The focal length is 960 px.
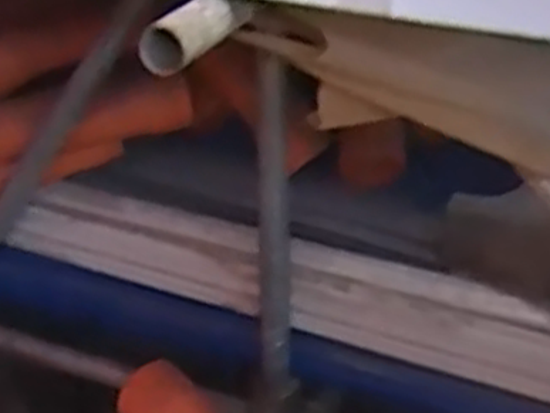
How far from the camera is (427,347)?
1.533m

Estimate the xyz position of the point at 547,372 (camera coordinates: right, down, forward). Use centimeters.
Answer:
(40.9, 24.9, 148.4)

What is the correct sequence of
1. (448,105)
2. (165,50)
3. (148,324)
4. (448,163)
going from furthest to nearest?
(148,324) > (448,163) > (448,105) > (165,50)

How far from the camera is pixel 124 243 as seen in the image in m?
1.601

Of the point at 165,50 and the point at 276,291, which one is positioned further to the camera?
the point at 276,291

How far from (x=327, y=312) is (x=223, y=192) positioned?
13.11 inches

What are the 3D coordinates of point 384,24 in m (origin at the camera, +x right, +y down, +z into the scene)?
(0.109, -0.182, 0.964)

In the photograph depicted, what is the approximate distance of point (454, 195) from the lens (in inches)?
58.18

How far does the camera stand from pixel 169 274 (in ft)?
5.218

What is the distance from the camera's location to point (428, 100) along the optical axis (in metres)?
1.062

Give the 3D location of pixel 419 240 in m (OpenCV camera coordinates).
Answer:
(0.221, 0.052, 1.491)

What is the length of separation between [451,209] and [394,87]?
46.8cm

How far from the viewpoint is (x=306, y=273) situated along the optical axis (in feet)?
4.950

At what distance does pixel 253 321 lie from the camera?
1.574m

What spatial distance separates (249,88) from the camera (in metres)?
1.514

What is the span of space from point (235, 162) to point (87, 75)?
354 mm

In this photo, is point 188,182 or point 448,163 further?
point 188,182

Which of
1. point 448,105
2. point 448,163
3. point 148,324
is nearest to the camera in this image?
point 448,105

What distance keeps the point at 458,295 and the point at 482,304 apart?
39 millimetres

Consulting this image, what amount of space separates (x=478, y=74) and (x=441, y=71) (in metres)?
0.040

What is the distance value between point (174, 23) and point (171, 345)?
2.903 ft

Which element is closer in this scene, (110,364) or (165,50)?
(165,50)

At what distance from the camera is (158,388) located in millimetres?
1441
